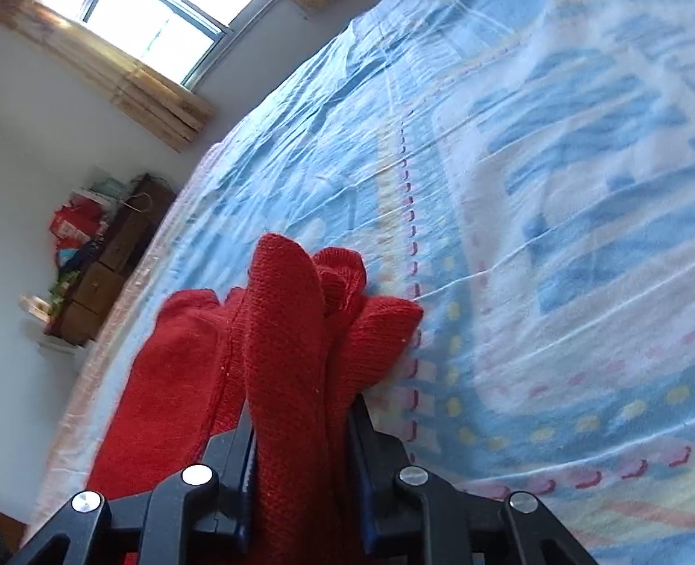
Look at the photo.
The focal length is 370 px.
At what distance from the camera does the surface at <445, 173> appear?
a: 1.3 in
b: 2.3 in
c: 4.1 in
d: 7.2 in
Answer: d
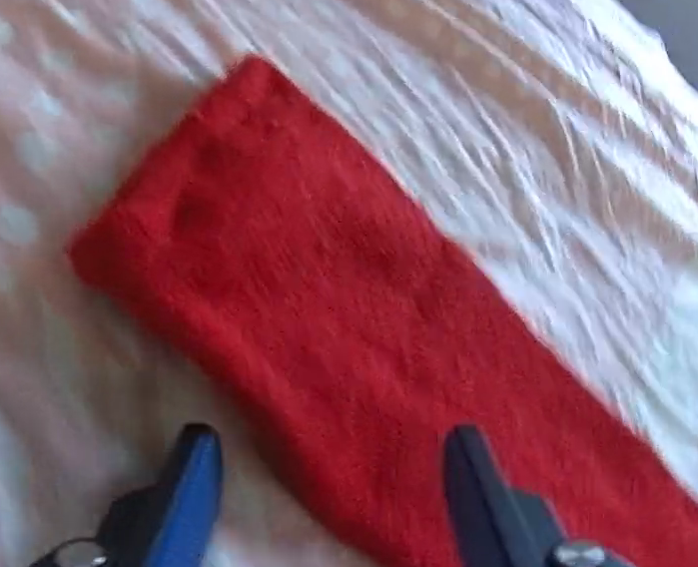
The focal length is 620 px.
At what distance from the camera does the surface at <382, 6> appear?
a: 9.6 in
b: 4.4 in
Answer: a
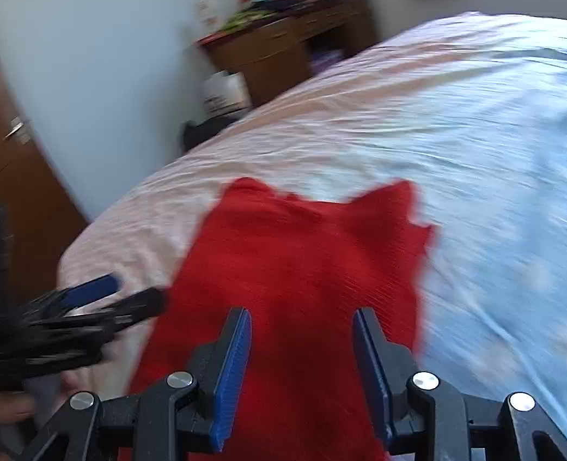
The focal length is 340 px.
At what distance from the camera does the surface at <294, 60> appear?
a: 69.7 in
b: 23.7 in
c: 119.7 in
d: 40.6 in
Answer: a
